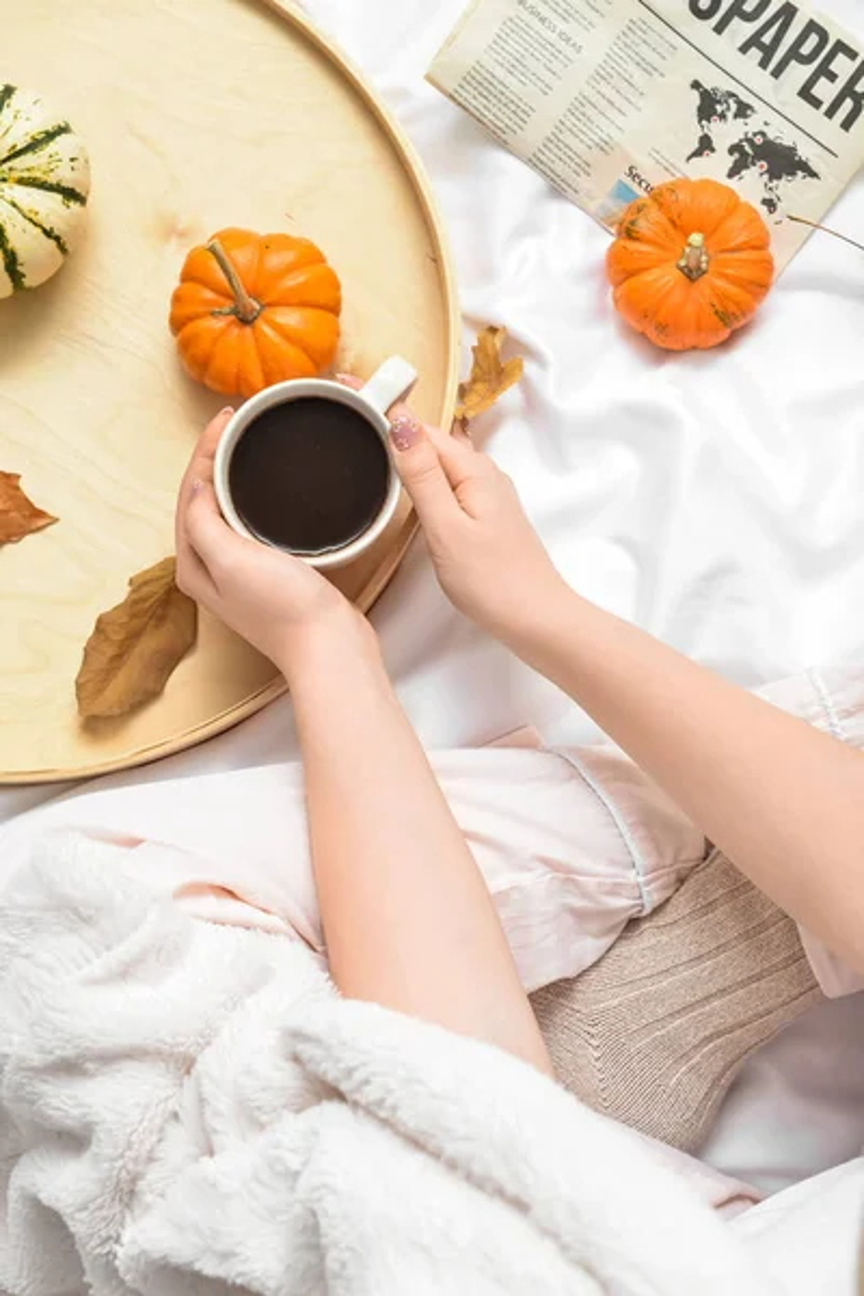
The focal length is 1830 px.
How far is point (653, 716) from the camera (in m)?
0.83
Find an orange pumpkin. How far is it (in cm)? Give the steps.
Position in the image: (255, 312)
Edge pixels: (176, 335), (340, 286)
Size in the image = √((340 - 176)² + (335 - 286)²) = 171 px
True size ≈ 8.2 cm
Distance = focal length × true size / size in the image = 1830 × 8.2 / 171 = 87.8 cm
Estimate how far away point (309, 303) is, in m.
0.88
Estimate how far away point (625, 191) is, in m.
1.00
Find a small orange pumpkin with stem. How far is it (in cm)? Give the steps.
Position in the image: (690, 264)
Edge pixels: (657, 344), (722, 184)
Size in the image = √((722 - 657)² + (344 - 184)²) = 173 px
True size ≈ 9.0 cm
Distance = focal length × true size / size in the image = 1830 × 9.0 / 173 = 95.2 cm
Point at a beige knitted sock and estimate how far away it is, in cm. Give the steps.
Position in the image: (679, 1005)
Edge pixels: (584, 1100), (776, 908)
Size in the image = √((776 - 584)² + (1100 - 908)²) = 272 px
True size ≈ 13.4 cm
Distance = focal length × true size / size in the image = 1830 × 13.4 / 272 = 90.2 cm
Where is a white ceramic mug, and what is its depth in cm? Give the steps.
Position in the image: (322, 389)
Edge pixels: (230, 525), (409, 366)
Size in the image = √((409 - 230)² + (525 - 366)²) = 239 px
True size ≈ 10.8 cm
Distance = focal length × true size / size in the image = 1830 × 10.8 / 239 = 82.7 cm
